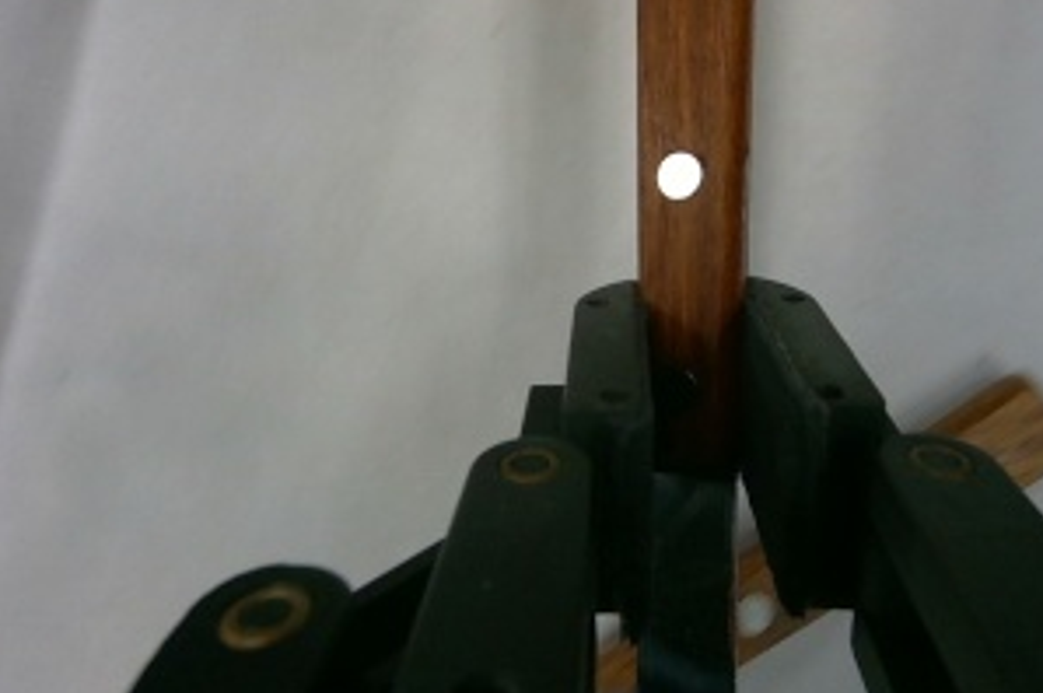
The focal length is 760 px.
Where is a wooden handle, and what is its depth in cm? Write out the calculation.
Pixel: (673, 110)
Opposite edges: (638, 171), (743, 171)
Apparent size = 743 − 638 = 105 px
True size ≈ 1.1 cm
Depth = focal length × true size / apparent size = 760 × 1.1 / 105 = 8.0 cm
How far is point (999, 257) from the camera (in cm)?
13.4
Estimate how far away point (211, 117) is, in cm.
13.4
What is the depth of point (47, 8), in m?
0.13
